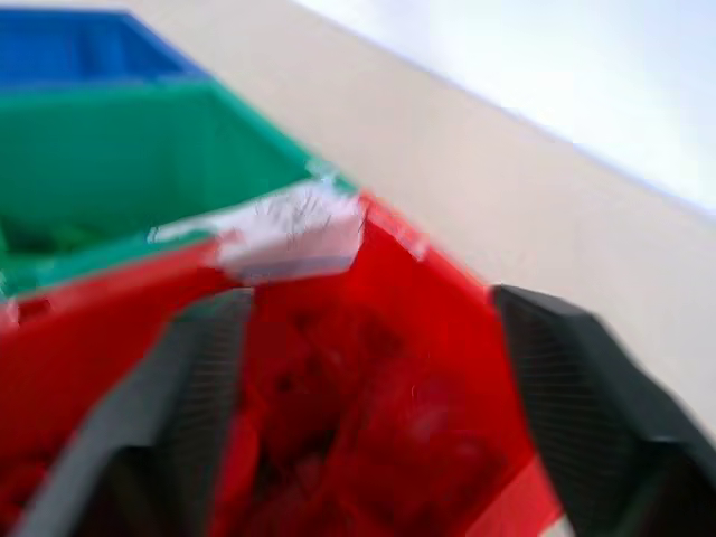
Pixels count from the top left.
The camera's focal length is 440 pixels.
For this image, is pixel (119, 397) less than 3.6 cm away from the camera? -> no
From pixel (285, 470), how far is pixel (672, 192)? -> 47.6 cm
I'd like the distance from the camera to pixel (139, 248). -> 13.5 cm
the depth at pixel (672, 192)? -> 43.9 cm
Say the depth of pixel (285, 470). -> 14.0 cm
